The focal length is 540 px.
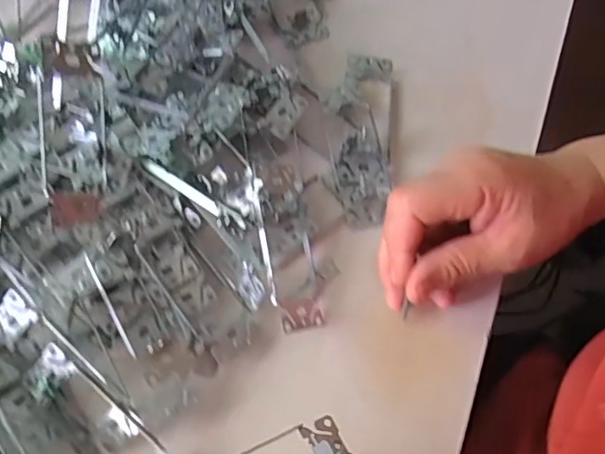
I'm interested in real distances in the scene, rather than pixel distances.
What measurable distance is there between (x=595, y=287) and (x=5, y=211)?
452 millimetres

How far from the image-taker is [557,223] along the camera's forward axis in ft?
0.997

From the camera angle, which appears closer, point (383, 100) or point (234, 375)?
point (234, 375)

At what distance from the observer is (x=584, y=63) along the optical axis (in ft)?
2.764

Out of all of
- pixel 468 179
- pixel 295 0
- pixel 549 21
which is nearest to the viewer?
pixel 468 179

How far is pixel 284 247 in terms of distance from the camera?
1.160 ft

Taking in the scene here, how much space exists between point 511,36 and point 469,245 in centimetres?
53.5

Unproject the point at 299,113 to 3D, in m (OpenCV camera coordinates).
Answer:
(-0.002, -0.077, 0.371)

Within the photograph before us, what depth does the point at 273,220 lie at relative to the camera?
355 millimetres

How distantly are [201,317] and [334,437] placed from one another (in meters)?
0.111

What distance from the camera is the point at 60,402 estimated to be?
0.310 metres

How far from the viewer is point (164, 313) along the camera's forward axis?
329 millimetres

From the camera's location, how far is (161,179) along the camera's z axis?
1.103ft

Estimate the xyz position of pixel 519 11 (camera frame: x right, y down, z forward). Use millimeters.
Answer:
(274, -271, 694)

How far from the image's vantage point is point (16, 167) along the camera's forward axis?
327mm

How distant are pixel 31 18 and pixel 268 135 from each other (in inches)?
8.26

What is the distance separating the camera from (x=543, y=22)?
70.6cm

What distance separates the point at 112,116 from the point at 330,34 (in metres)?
0.178

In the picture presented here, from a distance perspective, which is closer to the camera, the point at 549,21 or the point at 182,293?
the point at 182,293

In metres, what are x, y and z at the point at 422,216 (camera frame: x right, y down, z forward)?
(0.065, -0.006, 0.293)

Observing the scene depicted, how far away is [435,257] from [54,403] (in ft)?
0.777

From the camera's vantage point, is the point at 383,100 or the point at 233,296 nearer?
the point at 233,296

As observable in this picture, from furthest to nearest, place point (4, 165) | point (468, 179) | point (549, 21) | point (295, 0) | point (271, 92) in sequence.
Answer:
point (549, 21) > point (295, 0) > point (271, 92) > point (4, 165) > point (468, 179)
